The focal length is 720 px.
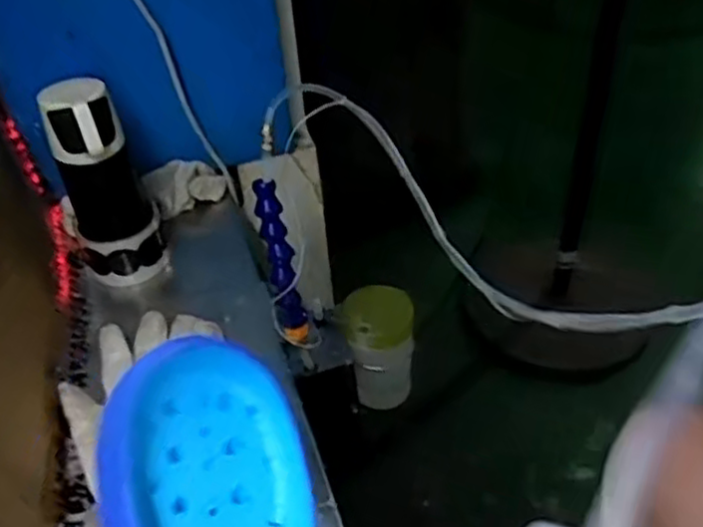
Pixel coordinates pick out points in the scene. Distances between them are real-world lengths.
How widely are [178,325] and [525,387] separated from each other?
86.8 centimetres

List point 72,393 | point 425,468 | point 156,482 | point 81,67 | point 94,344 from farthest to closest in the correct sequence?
1. point 425,468
2. point 81,67
3. point 94,344
4. point 72,393
5. point 156,482

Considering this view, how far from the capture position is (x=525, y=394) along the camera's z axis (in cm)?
135.9

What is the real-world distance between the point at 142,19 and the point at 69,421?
0.386 metres

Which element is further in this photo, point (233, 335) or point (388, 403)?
point (388, 403)

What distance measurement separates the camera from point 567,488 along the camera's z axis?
4.189 ft

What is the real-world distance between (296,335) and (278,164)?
0.919ft

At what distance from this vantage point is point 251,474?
29.1 cm

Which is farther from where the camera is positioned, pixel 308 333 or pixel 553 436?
pixel 553 436

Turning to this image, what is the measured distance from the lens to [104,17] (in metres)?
0.713

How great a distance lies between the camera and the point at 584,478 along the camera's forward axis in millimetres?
1287

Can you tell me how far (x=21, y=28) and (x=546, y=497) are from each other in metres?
1.066

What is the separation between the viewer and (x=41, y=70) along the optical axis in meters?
0.750

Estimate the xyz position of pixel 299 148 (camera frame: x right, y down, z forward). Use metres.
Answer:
(-0.063, -0.140, 0.887)

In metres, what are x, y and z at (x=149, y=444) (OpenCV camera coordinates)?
(-0.077, 0.070, 0.279)

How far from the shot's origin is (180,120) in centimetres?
79.9

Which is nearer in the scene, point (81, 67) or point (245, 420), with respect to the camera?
point (245, 420)

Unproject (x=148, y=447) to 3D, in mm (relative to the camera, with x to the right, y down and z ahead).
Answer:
(-78, 71, 279)

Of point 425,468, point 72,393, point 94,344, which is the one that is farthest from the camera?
point 425,468

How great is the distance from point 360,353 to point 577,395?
0.759 m

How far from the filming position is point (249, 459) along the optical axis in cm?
29.3

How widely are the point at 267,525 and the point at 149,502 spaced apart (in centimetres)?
4.7

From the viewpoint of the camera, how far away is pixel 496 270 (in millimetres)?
1766
